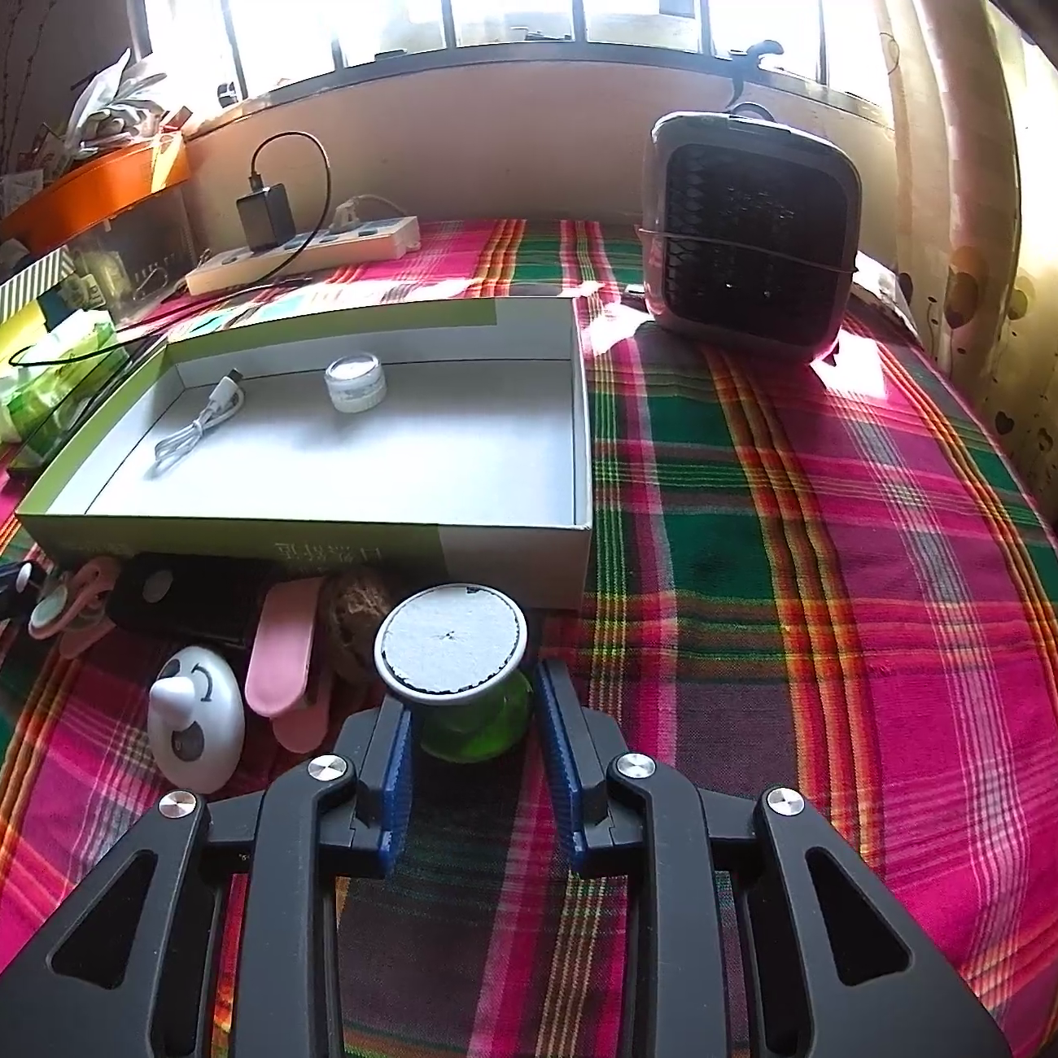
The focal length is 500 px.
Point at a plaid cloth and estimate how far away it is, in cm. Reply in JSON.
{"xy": [833, 601], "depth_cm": 13.5}
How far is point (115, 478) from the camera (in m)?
0.215
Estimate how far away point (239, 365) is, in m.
0.253
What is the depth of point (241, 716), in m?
0.115
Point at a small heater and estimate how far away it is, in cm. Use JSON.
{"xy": [752, 207], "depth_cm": 17.0}
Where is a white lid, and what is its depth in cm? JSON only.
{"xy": [453, 640], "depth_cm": 10.7}
